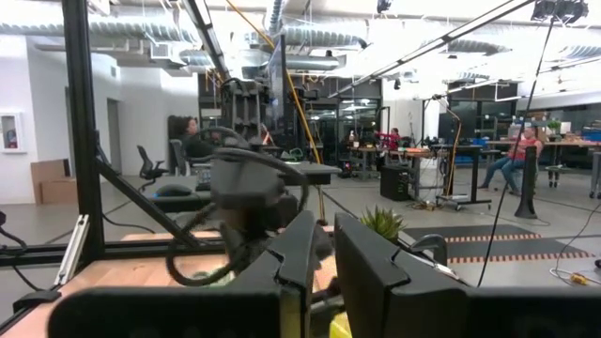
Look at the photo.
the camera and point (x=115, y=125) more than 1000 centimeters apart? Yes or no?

No.

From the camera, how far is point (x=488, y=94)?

557.1 centimeters.

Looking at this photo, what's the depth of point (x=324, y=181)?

131.9 centimeters.

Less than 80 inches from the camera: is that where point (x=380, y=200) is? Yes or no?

No.

